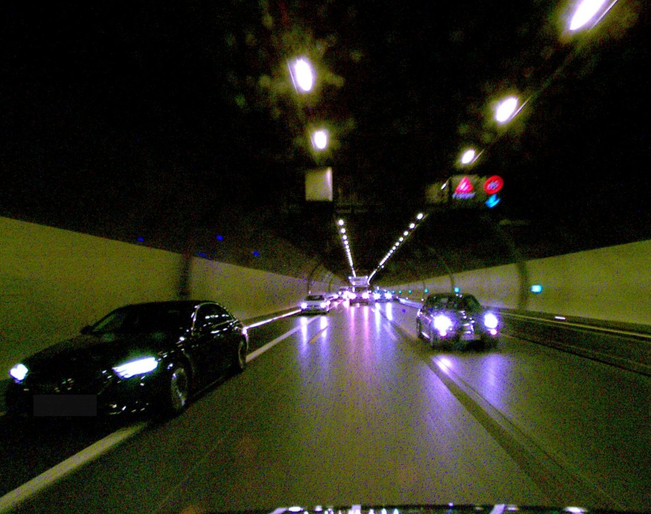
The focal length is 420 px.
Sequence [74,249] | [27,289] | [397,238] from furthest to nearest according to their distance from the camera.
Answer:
[397,238], [74,249], [27,289]

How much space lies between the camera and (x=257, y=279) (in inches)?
1091

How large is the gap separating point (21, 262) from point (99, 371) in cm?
526

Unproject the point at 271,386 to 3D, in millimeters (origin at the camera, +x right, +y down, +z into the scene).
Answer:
(-945, 2330, 7550)

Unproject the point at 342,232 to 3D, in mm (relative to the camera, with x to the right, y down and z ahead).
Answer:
(2014, -2402, 43470)

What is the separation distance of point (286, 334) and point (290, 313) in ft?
48.4

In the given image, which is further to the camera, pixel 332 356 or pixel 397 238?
pixel 397 238

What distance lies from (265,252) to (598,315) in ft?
61.3

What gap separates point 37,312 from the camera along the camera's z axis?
920 centimetres

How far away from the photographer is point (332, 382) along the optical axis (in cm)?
765

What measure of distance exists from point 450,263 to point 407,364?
118 feet

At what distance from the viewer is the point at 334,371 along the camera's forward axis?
8692 mm

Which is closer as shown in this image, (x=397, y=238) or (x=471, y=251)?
(x=471, y=251)

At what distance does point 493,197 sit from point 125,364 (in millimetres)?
17293

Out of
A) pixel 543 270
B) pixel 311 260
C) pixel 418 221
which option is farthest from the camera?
pixel 311 260

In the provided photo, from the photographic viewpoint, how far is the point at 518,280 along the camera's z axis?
26091 mm

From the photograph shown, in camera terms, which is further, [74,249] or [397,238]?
[397,238]

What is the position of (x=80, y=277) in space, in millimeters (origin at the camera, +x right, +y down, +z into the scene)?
(-5816, 537, 10656)

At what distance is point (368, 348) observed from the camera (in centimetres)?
1181

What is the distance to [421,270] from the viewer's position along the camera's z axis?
6352cm

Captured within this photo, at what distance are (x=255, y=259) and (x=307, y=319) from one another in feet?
15.6

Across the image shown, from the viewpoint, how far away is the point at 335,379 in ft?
25.8

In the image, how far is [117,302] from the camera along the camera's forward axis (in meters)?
12.1
